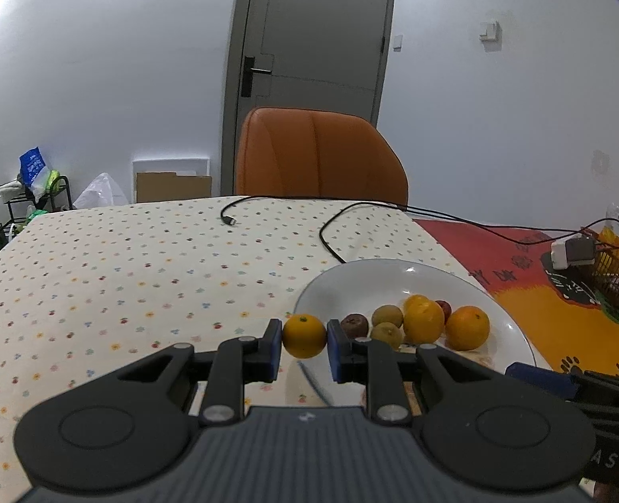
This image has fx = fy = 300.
Tell me the distance between the camera and the small round orange tangerine at (304, 335). I need it in inches.

approximately 5.5 inches

pixel (287, 339) vs the wide white ceramic plate at (508, 329), which is further away

the wide white ceramic plate at (508, 329)

Does pixel (452, 32) appear closer to the camera than pixel (315, 40) in this picture?

yes

